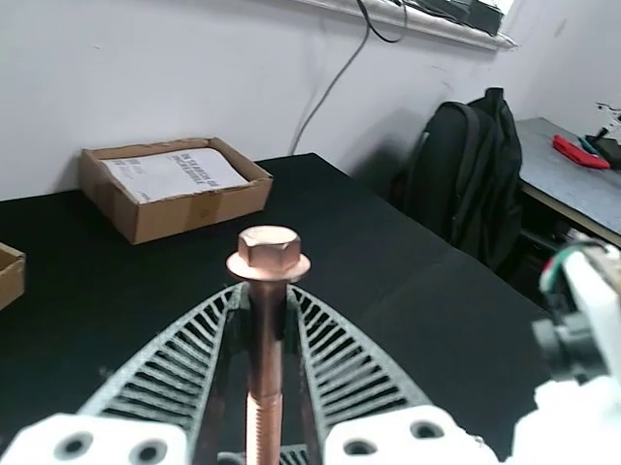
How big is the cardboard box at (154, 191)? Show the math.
True span ≈ 22.2 cm
Edge pixels: (91, 198), (271, 180)
Span in pixels = √((271 − 91)² + (198 − 180)²) = 181 px
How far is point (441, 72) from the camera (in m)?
1.077
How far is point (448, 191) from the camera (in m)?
0.939
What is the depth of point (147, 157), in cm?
54.8
